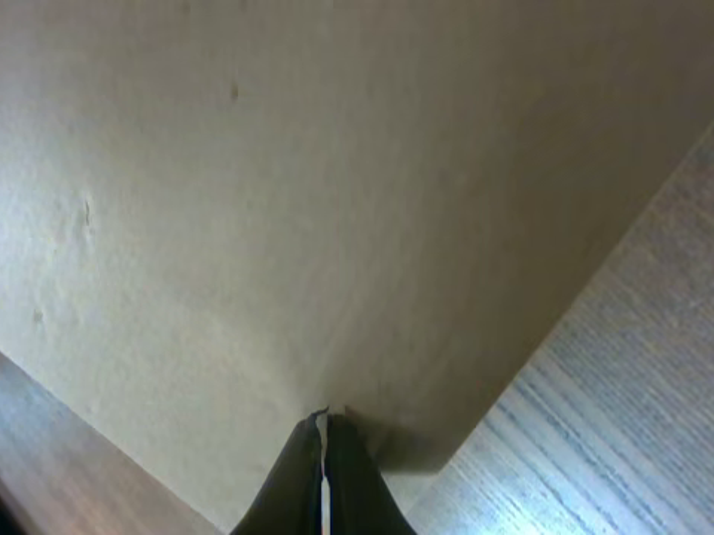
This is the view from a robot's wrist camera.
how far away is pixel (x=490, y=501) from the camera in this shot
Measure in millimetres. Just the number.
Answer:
199
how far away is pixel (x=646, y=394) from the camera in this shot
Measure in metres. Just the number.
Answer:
0.172
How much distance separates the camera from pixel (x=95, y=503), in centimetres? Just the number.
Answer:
29.1
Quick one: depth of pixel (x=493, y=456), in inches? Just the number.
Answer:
7.7
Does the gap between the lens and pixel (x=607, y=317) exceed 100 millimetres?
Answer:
yes
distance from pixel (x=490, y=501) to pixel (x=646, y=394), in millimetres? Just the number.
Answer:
74
